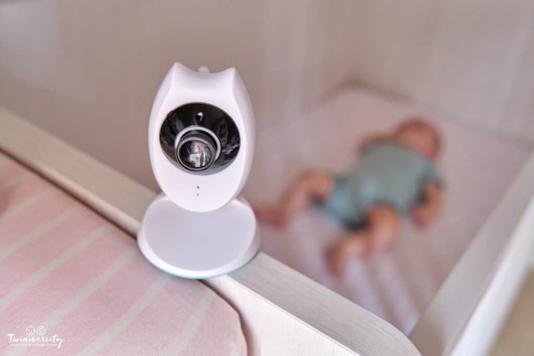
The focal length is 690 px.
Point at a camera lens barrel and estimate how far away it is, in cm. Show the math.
Pixel: (196, 150)
Endpoints: (175, 150), (220, 150)
Size in pixels = 220 - 175 = 45 px
True size ≈ 2.3 cm
Distance = focal length × true size / size in pixels = 690 × 2.3 / 45 = 35.3 cm
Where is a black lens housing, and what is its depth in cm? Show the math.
Pixel: (209, 131)
Endpoints: (161, 125), (240, 145)
Size in pixels = √((240 - 161)² + (145 - 125)²) = 81 px
True size ≈ 4.2 cm
Distance = focal length × true size / size in pixels = 690 × 4.2 / 81 = 35.8 cm
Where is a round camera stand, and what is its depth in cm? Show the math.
Pixel: (198, 238)
Endpoints: (137, 238), (259, 239)
Size in pixels = √((259 - 137)² + (239 - 238)²) = 122 px
True size ≈ 6.7 cm
Distance = focal length × true size / size in pixels = 690 × 6.7 / 122 = 37.9 cm
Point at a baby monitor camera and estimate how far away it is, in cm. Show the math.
Pixel: (199, 175)
Endpoints: (198, 277), (204, 69)
Size in pixels = √((204 - 198)² + (277 - 69)²) = 208 px
True size ≈ 11.2 cm
Distance = focal length × true size / size in pixels = 690 × 11.2 / 208 = 37.2 cm
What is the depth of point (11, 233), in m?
0.38
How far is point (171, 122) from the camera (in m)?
0.36
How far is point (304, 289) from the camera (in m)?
0.36
